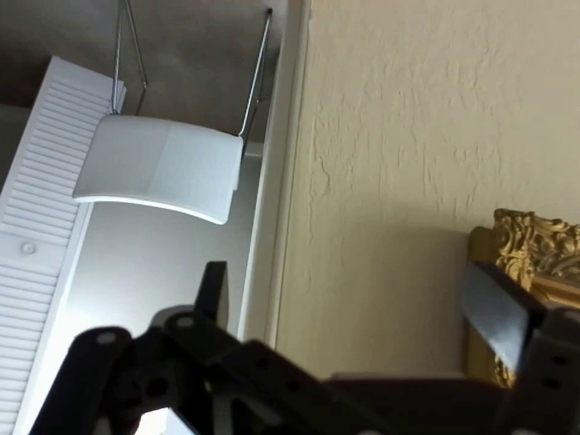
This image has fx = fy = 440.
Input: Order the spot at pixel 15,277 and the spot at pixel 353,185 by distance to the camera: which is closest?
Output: spot at pixel 353,185
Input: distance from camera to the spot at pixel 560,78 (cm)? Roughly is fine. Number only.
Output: 43
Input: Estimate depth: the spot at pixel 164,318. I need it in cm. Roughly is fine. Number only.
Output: 11
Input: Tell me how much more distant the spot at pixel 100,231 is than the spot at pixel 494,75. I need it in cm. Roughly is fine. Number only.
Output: 137
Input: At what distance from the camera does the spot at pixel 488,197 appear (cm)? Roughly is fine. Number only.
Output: 37
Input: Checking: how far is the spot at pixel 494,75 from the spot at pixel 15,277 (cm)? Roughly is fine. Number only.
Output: 168
